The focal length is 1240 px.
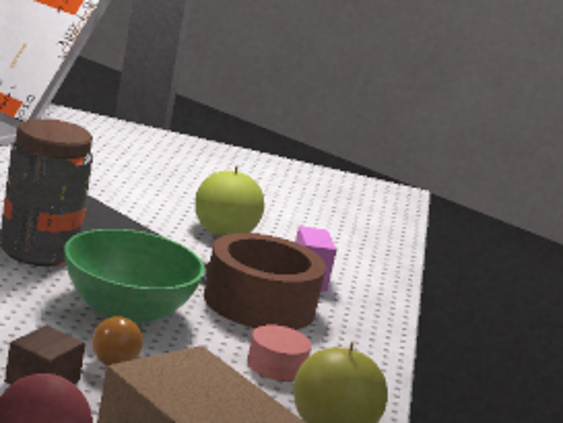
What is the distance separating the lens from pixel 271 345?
3.282 feet

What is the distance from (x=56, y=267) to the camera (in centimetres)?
111.4

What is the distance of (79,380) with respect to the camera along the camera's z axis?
93.0 cm

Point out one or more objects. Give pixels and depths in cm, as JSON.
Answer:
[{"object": "block", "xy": [46, 355], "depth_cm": 88.7}, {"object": "ball", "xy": [116, 341], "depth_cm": 94.2}]

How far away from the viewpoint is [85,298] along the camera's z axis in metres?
1.021

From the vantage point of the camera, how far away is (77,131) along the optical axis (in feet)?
3.627

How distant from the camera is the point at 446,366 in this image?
2.925m

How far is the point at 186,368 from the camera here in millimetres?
886
